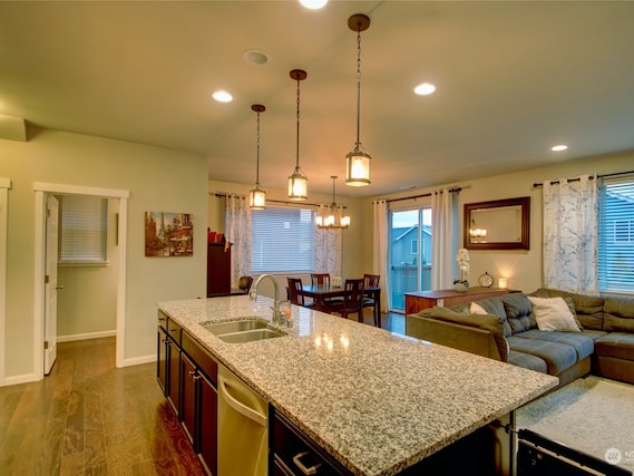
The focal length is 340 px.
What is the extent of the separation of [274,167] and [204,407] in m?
3.80

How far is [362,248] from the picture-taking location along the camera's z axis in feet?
26.9

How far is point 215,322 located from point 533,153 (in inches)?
168

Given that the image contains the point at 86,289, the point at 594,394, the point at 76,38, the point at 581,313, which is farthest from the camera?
the point at 86,289

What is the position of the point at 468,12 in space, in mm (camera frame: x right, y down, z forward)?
(799, -1183, 1741)

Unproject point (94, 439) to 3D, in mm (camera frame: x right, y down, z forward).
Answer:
(-1598, 1451, 2498)

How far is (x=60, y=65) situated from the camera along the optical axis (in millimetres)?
2384

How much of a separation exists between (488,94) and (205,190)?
3537 mm

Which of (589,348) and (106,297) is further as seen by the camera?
(106,297)

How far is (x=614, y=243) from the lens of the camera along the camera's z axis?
14.0 feet

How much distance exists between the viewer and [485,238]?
559cm

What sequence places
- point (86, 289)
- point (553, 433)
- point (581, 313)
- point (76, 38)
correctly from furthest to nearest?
point (86, 289) → point (581, 313) → point (553, 433) → point (76, 38)

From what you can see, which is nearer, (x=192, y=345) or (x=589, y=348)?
(x=192, y=345)

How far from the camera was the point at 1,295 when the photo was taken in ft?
11.5

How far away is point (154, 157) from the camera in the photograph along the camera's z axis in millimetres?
4258

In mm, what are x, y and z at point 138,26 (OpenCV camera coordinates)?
(-1001, -1194, 1947)

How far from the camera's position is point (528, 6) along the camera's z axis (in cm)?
169

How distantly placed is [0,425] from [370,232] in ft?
22.1

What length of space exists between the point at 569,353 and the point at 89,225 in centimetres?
655

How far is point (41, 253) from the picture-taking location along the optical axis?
368cm

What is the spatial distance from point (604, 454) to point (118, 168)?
518 cm

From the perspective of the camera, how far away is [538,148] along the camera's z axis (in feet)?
13.2

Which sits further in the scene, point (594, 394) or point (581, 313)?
point (581, 313)
